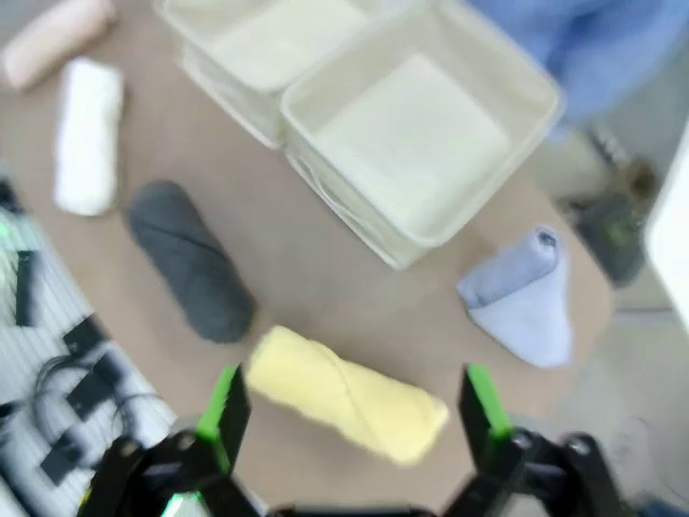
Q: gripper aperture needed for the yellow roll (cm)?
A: Approximately 7.8 cm.
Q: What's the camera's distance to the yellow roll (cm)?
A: The depth is 40.3 cm.
